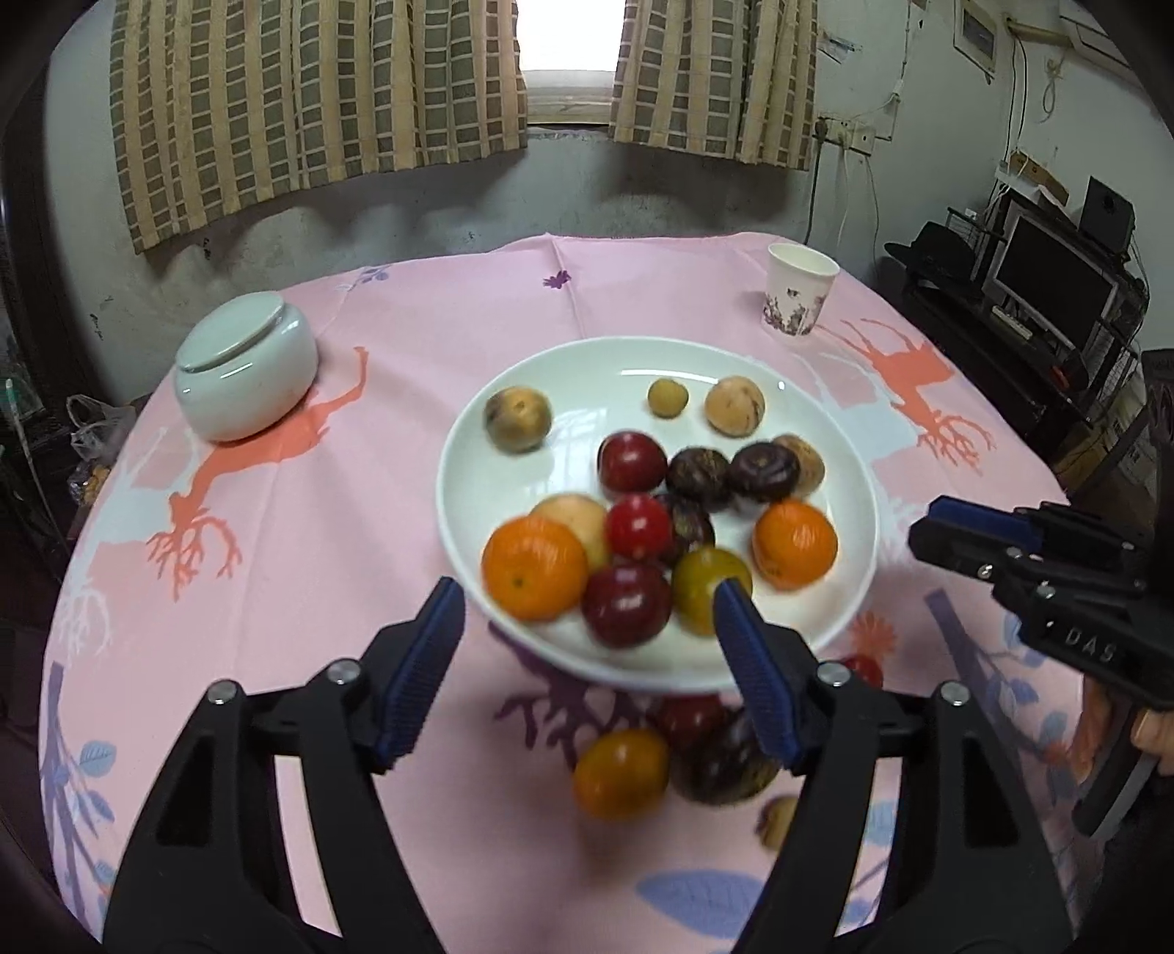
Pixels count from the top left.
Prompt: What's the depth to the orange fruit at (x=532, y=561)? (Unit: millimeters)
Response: 175 mm

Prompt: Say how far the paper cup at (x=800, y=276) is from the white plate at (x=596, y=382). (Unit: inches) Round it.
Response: 8 in

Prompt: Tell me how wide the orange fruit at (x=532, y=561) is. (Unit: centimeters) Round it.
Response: 4 cm

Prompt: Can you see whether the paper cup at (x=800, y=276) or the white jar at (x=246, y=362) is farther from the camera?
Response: the paper cup

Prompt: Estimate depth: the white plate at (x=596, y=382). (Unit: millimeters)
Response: 320 mm

